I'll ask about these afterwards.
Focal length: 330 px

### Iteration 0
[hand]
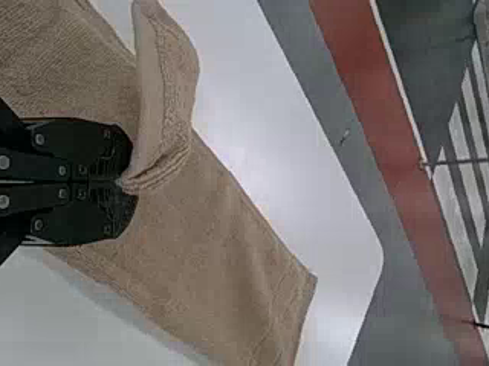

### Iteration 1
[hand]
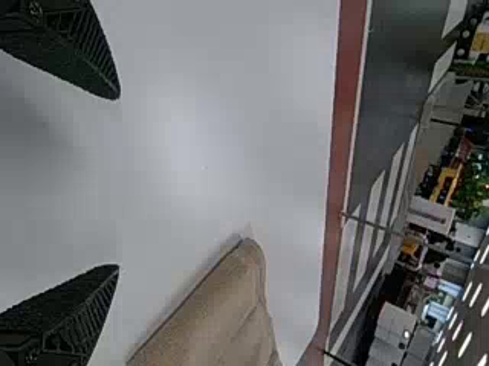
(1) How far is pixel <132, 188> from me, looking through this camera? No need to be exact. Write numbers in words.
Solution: twenty-five centimetres
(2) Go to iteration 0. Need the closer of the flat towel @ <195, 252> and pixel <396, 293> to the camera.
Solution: the flat towel @ <195, 252>
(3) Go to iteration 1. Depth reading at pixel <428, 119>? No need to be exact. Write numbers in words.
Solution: five hundred ninety-three centimetres
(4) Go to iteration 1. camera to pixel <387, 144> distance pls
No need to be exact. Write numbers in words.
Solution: four hundred twenty-four centimetres
